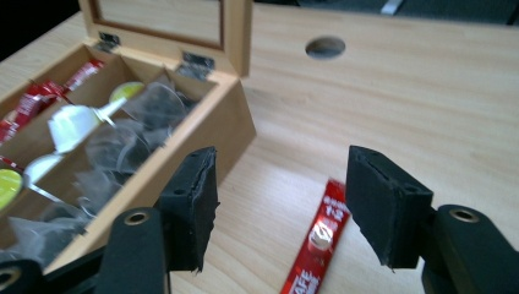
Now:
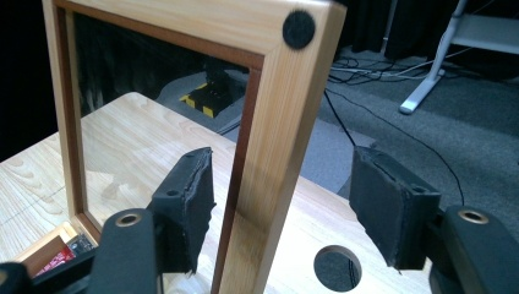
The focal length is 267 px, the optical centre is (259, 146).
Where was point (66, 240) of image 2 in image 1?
[91, 45]
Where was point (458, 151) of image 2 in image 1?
hidden
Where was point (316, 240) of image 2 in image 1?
[305, 36]
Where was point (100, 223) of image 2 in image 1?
[117, 18]
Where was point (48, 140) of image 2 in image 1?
[44, 38]
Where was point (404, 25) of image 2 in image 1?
out of view
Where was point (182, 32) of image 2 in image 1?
out of view
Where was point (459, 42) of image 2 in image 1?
out of view
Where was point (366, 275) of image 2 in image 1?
[350, 44]
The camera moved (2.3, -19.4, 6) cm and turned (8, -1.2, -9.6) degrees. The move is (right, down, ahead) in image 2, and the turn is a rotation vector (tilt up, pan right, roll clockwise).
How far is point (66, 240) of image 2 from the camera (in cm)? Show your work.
In image 1: (91, 45)
Lens distortion: small
Corrected for the turn = (91, 45) rotated by (-8, 1.2, 9.6) degrees = (121, 62)
Parallax in y = 62 − 240 = -178 px
Pixels from centre = 62 − 146 = -84 px
Depth = (focal length × move down − pixels from centre × move ahead) ÷ parallax = (267 × (-19.4) − (-84) × 6) ÷ (-178) = (-5179.8 − (-504)) ÷ (-178) = -4675.8 ÷ (-178) = 26.3 cm
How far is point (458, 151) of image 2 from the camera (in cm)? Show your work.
In image 1: hidden, so can't triangulate
Depth by eye ≈ 121.4 cm
